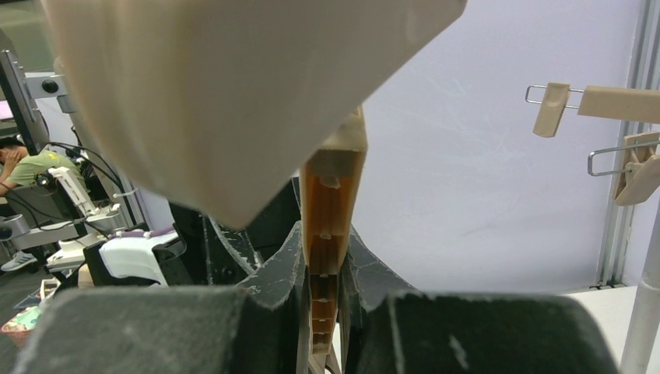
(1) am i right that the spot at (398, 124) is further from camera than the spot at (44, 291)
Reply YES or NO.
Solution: NO.
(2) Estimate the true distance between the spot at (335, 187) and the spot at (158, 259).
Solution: About 35.9 centimeters.
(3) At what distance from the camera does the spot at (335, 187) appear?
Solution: About 8.2 centimeters.
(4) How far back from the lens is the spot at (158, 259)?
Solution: About 37.5 centimeters.
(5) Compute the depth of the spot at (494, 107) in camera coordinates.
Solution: About 64.9 centimeters.
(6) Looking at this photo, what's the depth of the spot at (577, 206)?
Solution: About 72.3 centimeters.
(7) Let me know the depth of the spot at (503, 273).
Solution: About 78.2 centimeters.
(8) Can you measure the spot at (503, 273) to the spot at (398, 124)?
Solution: About 44.1 centimeters.
